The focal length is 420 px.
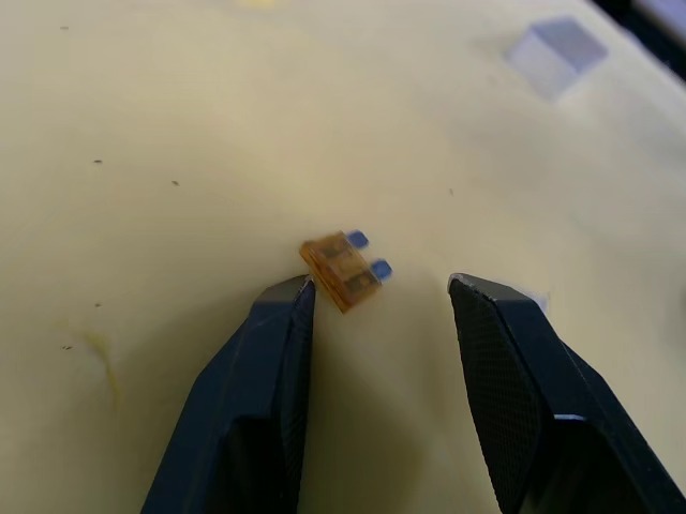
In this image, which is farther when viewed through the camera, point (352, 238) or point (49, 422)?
point (352, 238)

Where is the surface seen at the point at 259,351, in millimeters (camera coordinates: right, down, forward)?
(-13, 15, 66)

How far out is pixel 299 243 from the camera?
4.30 inches

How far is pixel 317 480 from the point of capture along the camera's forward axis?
3.10 inches

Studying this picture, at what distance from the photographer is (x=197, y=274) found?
0.314 feet

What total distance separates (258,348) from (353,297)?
38 millimetres

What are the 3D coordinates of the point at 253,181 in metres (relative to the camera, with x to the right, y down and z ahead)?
(-0.024, -0.020, 0.115)

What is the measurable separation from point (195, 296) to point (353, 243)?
0.137 feet

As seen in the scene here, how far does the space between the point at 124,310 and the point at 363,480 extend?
0.193ft

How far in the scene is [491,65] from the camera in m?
0.217

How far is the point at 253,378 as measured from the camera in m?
0.062

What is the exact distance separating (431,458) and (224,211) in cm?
7.4

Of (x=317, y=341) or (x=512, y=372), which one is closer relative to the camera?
(x=512, y=372)

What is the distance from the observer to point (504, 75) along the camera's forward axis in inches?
8.53

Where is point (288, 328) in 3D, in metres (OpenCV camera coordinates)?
(-0.009, 0.012, 0.070)

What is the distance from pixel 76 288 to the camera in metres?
0.086

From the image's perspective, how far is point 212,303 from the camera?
93mm

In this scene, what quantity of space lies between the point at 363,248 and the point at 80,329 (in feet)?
0.220

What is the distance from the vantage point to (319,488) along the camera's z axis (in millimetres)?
78

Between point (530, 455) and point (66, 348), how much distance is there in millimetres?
83

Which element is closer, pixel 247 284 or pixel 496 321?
pixel 496 321
